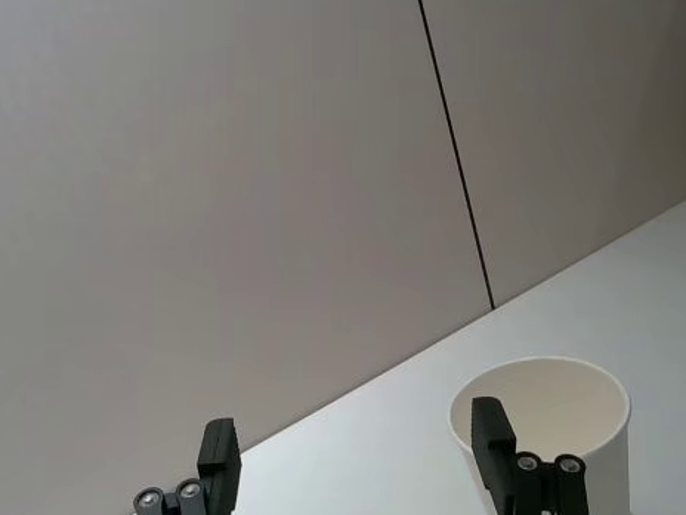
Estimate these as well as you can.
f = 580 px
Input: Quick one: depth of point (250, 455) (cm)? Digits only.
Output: 50.8
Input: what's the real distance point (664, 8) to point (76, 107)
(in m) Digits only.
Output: 0.640
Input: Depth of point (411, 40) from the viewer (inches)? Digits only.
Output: 20.8
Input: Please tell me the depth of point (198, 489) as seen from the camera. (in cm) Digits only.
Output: 15.3
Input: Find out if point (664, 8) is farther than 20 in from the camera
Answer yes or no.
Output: Yes.
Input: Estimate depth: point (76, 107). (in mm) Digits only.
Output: 409
